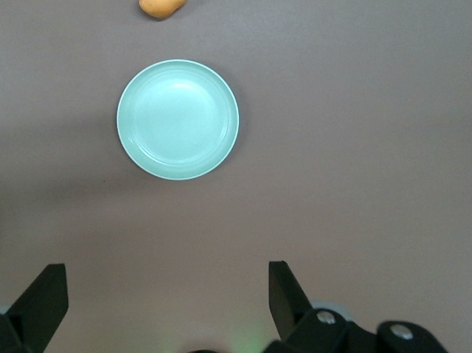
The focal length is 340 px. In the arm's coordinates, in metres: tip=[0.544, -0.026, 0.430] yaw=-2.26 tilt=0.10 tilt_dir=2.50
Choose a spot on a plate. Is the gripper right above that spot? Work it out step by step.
Plate: pixel (177, 118)
Where the gripper would land: (186, 116)
Offset right in the picture ≈ -0.015 m
Offset up in the picture ≈ -0.004 m
Picture right, in the arm's axes = (cos(yaw), sin(yaw)) = (cos(-2.26), sin(-2.26)) = (-0.636, -0.772)
Picture up, in the arm's axes = (-sin(yaw), cos(yaw)) = (0.772, -0.636)
Move = offset right × picture right + offset up × picture up = -0.015 × (-0.636, -0.772) + (-0.004) × (0.772, -0.636) = (0.006, 0.014) m
New position = tip + move = (0.544, -0.026) + (0.006, 0.014) = (0.550, -0.012) m
Distance to move = √(0.006² + 0.014²) = 0.015 m
Lined up (within 0.02 m)? 0.015 < 0.02, so yes
